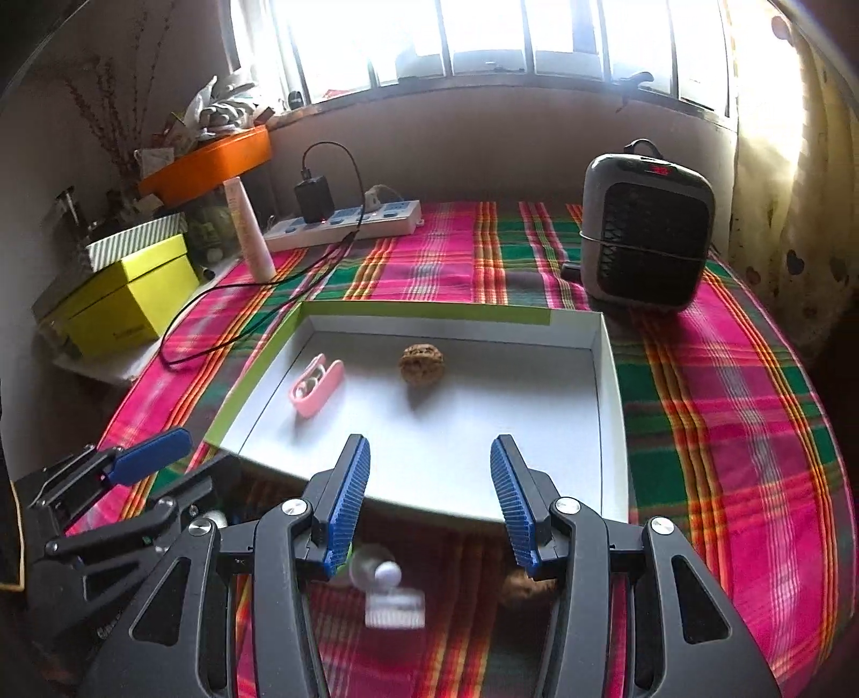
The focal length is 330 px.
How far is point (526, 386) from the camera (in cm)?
21.3
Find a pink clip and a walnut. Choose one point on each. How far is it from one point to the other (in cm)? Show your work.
Pink clip: at (317, 381), depth ≈ 22.7 cm
Walnut: at (422, 362), depth ≈ 21.4 cm
Gap across the image ≈ 7.6 cm
Depth gap = 22.7 − 21.4 = 1.3 cm
Straight-line distance = √(gap across the image² + depth gap²) = √(7.6² + 1.3²) = 7.7 cm
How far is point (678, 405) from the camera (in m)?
0.180
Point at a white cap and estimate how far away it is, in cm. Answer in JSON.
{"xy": [389, 575], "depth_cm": 12.1}
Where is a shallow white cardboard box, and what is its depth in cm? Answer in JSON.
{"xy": [532, 374], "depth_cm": 21.9}
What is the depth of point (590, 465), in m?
0.166
